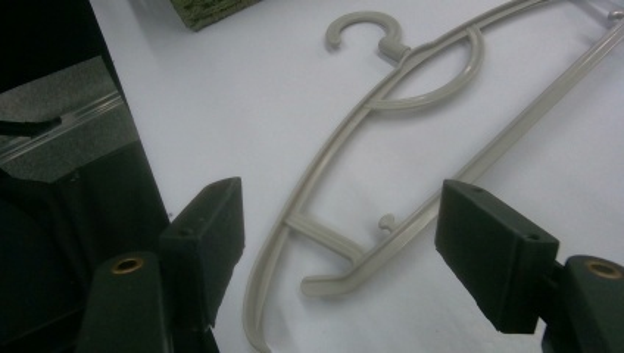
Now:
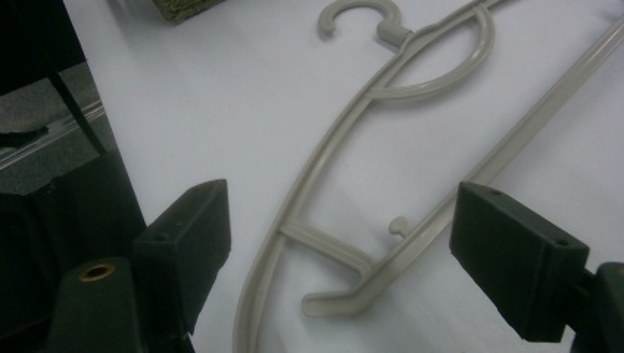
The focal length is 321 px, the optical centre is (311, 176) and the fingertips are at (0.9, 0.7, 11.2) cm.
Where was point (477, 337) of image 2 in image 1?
[450, 318]
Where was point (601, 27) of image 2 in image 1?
[580, 49]
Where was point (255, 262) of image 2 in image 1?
[262, 248]
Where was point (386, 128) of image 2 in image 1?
[383, 135]
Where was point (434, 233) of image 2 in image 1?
[418, 228]
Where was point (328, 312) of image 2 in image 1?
[323, 292]
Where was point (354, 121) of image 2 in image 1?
[354, 129]
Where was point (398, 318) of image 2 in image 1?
[383, 300]
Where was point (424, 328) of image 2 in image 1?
[405, 309]
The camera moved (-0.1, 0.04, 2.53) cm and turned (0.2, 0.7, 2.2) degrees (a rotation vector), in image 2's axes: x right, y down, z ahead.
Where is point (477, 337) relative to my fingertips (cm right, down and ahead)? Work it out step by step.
Match in image 1: (450, 318)
Lens distortion: small
With the camera's turn undone = (450, 318) rotated by (-0.2, -0.7, -2.2) degrees = (451, 313)
Shift in x = 451 − 477 = -26 px
Pixels from centre = 451 − 311 = 140 px
Depth = (focal length × move right − pixels from centre × move ahead) / shift = (321 × (-0.1) − 140 × 2.53) / (-26) = (-32.1 − 354.2) / (-26) = -386.3 / (-26) = 14.9 cm
Right of the camera = (x − centre x) × depth / focal length = (477 − 311) × 14.9 / 321 = 7.7 cm
Down from the camera = (y − centre y) × depth / focal length = (337 − 176) × 14.9 / 321 = 7.5 cm
From the fingertips = (right, down, depth) − fingertips = (7.7, 7.5, 14.9) − (0.9, 0.7, 11.2) = (6.8, 6.8, 3.7) cm
Between the fingers? no
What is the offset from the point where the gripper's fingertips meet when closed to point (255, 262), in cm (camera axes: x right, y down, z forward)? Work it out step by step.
Match in image 1: (262, 248)
Lens distortion: small
With the camera's turn undone = (262, 248) rotated by (-0.2, -0.7, -2.2) degrees = (261, 251)
Shift in y = 251 − 262 = -11 px
Pixels from centre = 251 − 176 = 75 px
Depth = (focal length × move down − pixels from centre × move ahead) / shift = (321 × 0.04 − 75 × 2.53) / (-11) = (12.84 − 189.75) / (-11) = -176.91 / (-11) = 16.1 cm
Right of the camera = (x − centre x) × depth / focal length = (255 − 311) × 16.1 / 321 = -2.8 cm
Down from the camera = (y − centre y) × depth / focal length = (262 − 176) × 16.1 / 321 = 4.3 cm
From the fingertips = (right, down, depth) − fingertips = (-2.8, 4.3, 16.1) − (0.9, 0.7, 11.2) = (-3.7, 3.6, 4.9) cm
Between the fingers? no
